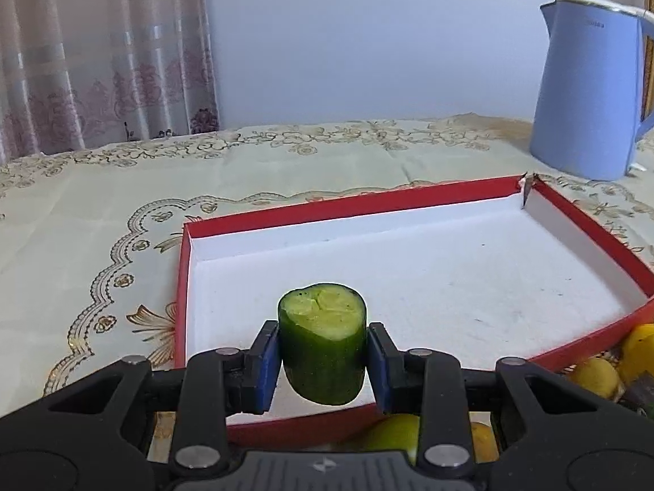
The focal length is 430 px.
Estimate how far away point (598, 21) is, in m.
0.389
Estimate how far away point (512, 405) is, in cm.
7.3
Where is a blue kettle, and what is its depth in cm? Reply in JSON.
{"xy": [590, 124], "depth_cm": 44.7}
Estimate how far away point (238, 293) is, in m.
0.293
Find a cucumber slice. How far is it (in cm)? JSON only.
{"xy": [321, 319], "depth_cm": 13.7}
